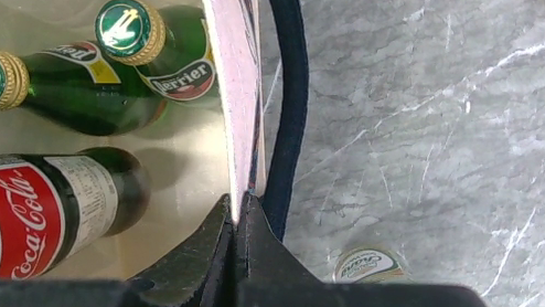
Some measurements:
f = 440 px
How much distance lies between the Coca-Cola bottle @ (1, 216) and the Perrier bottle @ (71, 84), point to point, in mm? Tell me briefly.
The estimated distance from the Perrier bottle @ (71, 84) to the Coca-Cola bottle @ (1, 216) is 95 mm.
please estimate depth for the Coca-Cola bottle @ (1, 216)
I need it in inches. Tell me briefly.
In this image, the depth of the Coca-Cola bottle @ (1, 216) is roughly 6.7 in.
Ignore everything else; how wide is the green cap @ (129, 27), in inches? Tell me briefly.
Edge to edge, the green cap @ (129, 27) spans 1.1 in.
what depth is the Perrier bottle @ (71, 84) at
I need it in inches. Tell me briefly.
The range from the camera to the Perrier bottle @ (71, 84) is 9.5 in.
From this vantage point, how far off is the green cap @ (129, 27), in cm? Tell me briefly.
In camera coordinates, the green cap @ (129, 27) has a depth of 18.2 cm.
